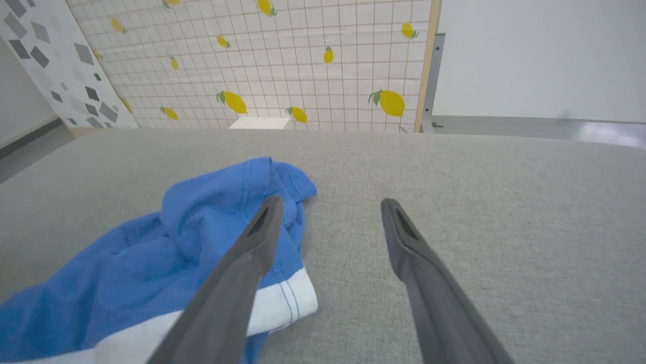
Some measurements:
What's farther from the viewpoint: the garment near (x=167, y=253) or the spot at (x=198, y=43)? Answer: Measured from the camera, the farther of the garment near (x=167, y=253) and the spot at (x=198, y=43) is the spot at (x=198, y=43).
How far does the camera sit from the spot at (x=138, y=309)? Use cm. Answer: The spot at (x=138, y=309) is at a depth of 14.3 cm.
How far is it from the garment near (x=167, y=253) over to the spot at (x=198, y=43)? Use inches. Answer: The distance separating the garment near (x=167, y=253) and the spot at (x=198, y=43) is roughly 35.5 in.
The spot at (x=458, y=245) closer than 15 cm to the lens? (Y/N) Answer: N
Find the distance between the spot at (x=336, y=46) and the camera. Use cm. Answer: Seen from the camera, the spot at (x=336, y=46) lies at a depth of 74.9 cm.
